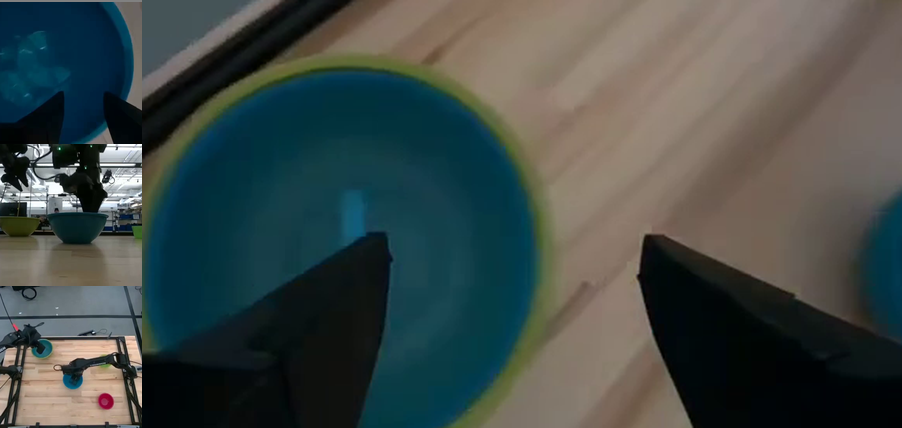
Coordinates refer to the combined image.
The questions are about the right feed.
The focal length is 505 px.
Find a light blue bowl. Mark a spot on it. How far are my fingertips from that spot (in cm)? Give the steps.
Where the fingertips would meet: at (528, 261), depth: about 11.0 cm
Light blue bowl: at (338, 230), depth: about 29.4 cm
Forward = object depth - fingertip depth = 29.4 - 11.0 = 18.4 cm
Right of the fingertips: about -9.4 cm
Down from the fingertips: about 1.5 cm
Straight-line distance = sqrt(forward^2 + right^2 + down^2) = sqrt(18.4^2 + (-9.4)^2 + 1.5^2) = 20.7 cm
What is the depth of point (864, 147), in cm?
36.9
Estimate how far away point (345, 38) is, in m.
0.337
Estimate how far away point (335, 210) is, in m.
0.294
